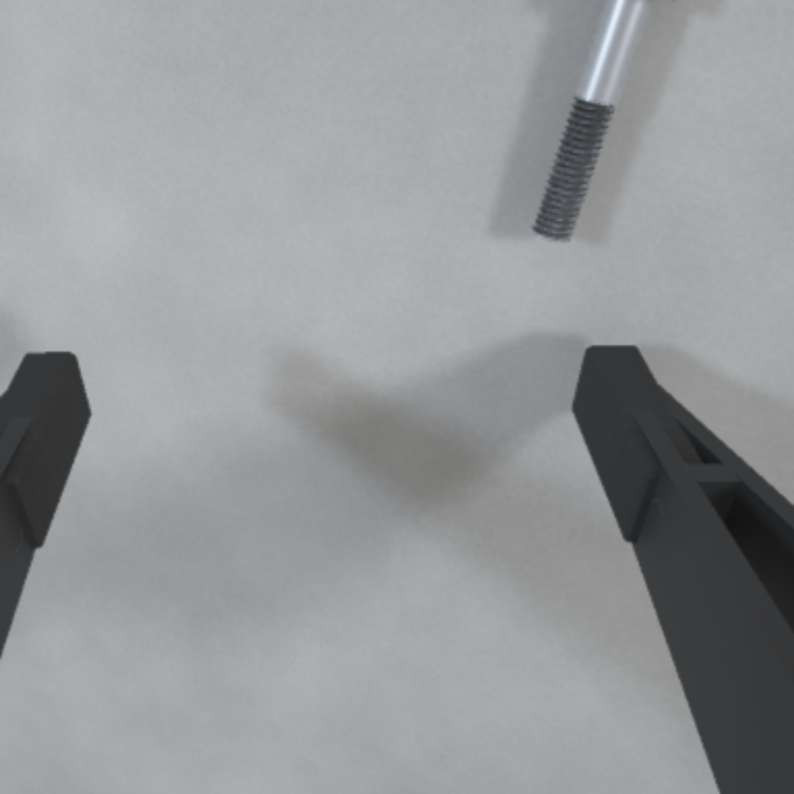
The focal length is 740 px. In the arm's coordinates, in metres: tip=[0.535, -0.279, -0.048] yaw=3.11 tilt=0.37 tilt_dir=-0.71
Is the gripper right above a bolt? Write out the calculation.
Bolt: pixel (604, 75)
Spot straight below the gripper: (359, 336)
Error right in the picture ≈ 0.034 m
Error up in the picture ≈ 0.043 m
Picture right, in the arm's axes = (cos(yaw), sin(yaw)) = (cos(3.11), sin(3.11)) = (-1.000, 0.032)
Picture up, in the arm's axes = (-sin(yaw), cos(yaw)) = (-0.032, -1.000)
Move = error right × picture right + error up × picture up = 0.034 × (-1.000, 0.032) + 0.043 × (-0.032, -1.000) = (-0.035, -0.042) m
Goal = tip + move = (0.535, -0.279) + (-0.035, -0.042) = (0.500, -0.321) m
Length of the move = √((-0.035)² + (-0.042)²) = 0.055 m
Lined up (within 0.02 m)? 0.055 ≥ 0.02, so no
